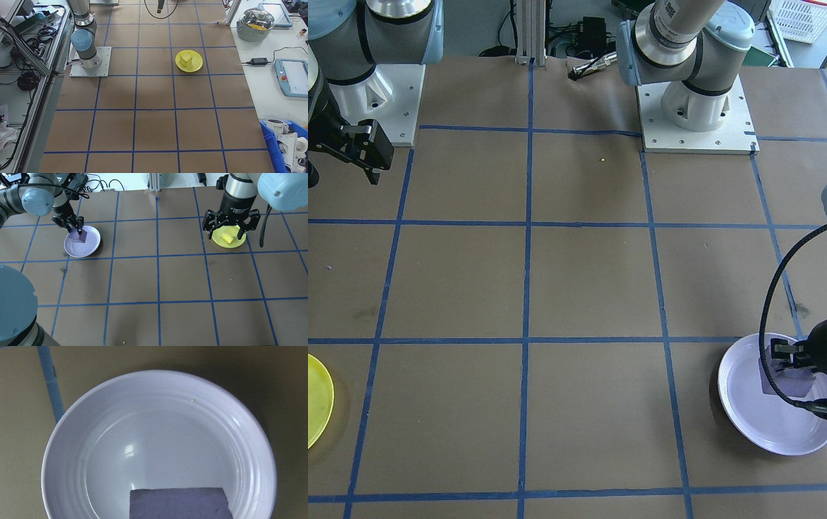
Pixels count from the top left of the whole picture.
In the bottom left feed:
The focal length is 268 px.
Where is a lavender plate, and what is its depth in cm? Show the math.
Pixel: (146, 430)
Edges: (42, 491), (271, 452)
Size in the image = √((271 − 42)² + (491 − 452)²) = 232 px
True size ≈ 19.5 cm
Distance = focal length × true size / size in the image = 268 × 19.5 / 232 = 22.5 cm
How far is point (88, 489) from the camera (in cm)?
25.0
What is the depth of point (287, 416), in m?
0.233
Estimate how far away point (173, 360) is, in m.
0.221
